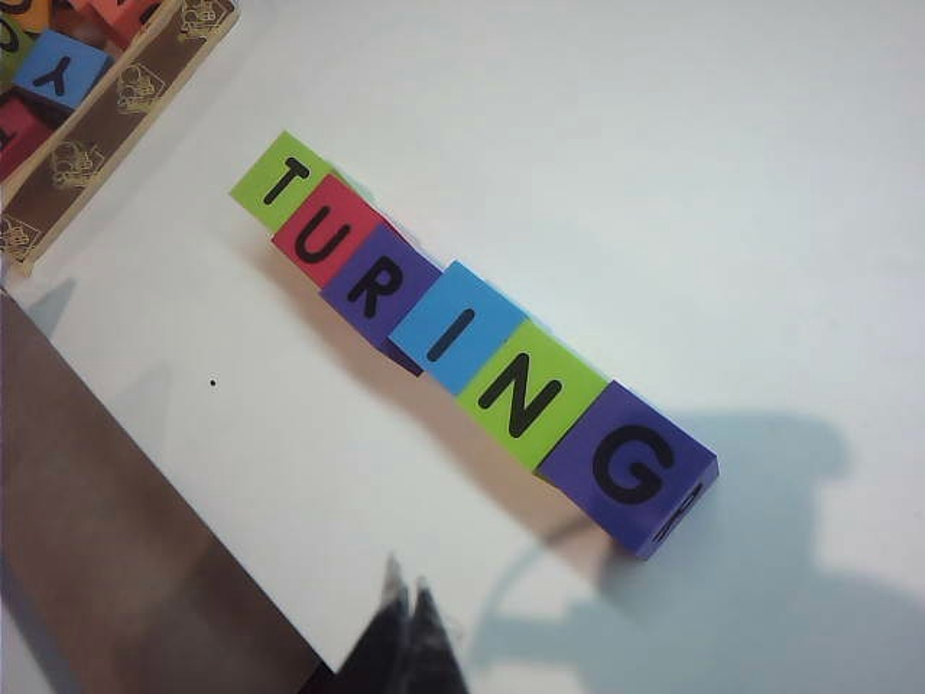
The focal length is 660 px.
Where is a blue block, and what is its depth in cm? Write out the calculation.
Position in the image: (460, 321)
Opposite edges: (422, 366), (491, 287)
Apparent size = √((491 − 422)² + (366 − 287)²) = 105 px
True size ≈ 4.9 cm
Depth = focal length × true size / apparent size = 660 × 4.9 / 105 = 30.8 cm
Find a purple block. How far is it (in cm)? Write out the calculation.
Position in the image: (625, 463)
Opposite edges: (590, 516), (670, 422)
Apparent size = √((670 − 590)² + (516 − 422)²) = 123 px
True size ≈ 4.9 cm
Depth = focal length × true size / apparent size = 660 × 4.9 / 123 = 26.3 cm
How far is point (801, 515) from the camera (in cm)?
28.0
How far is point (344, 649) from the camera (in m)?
0.331
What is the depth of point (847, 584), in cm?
26.6
